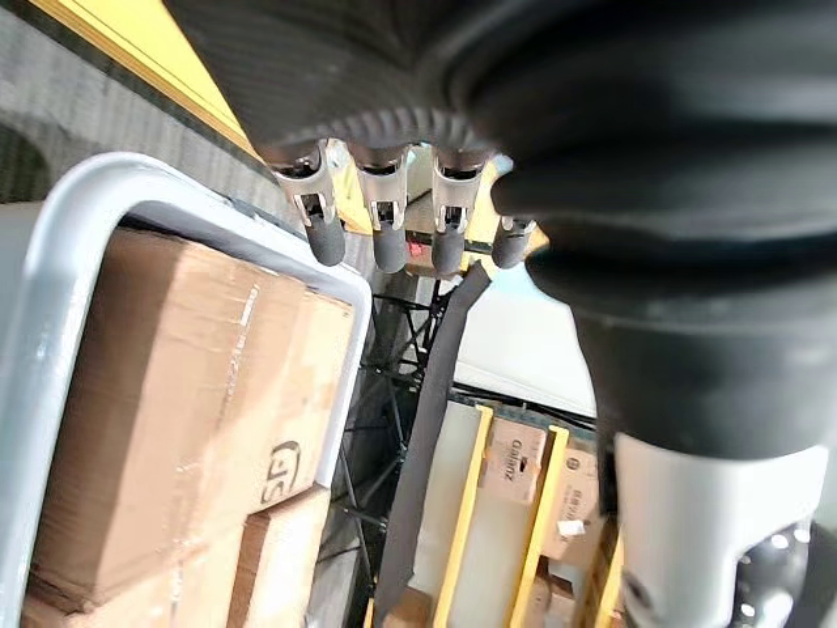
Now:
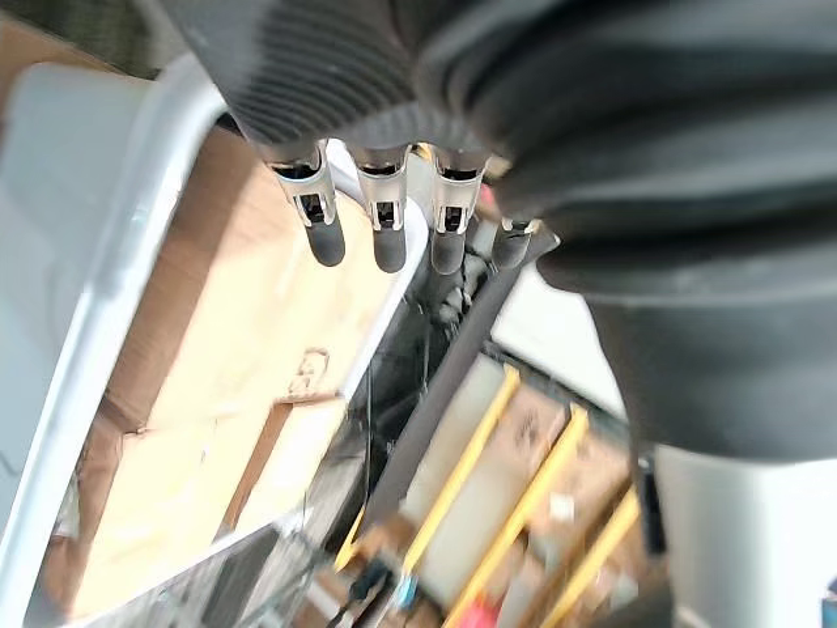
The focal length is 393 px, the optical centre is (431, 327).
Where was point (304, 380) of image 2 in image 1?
[277, 483]
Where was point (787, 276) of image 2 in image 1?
moved
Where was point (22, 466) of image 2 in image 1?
out of view
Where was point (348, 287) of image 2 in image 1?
[305, 362]
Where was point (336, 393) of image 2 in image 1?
[314, 485]
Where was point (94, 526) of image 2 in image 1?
out of view
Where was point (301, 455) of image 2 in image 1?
[291, 570]
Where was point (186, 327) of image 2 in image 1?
[123, 463]
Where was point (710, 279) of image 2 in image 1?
moved
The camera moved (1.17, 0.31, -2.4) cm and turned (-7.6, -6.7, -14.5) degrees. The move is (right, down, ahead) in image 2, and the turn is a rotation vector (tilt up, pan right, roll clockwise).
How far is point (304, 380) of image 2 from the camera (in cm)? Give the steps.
In image 1: (277, 483)
Lens distortion: small
Corrected for the turn = (277, 483) rotated by (7.6, 6.7, 14.5) degrees = (307, 387)
Disparity in y = 387 − 380 = 7 px, too small to triangulate
Depth by eye ≈ 49.4 cm
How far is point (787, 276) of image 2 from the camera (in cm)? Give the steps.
In image 1: it moved, so can't triangulate
Depth by eye ≈ 4.6 cm
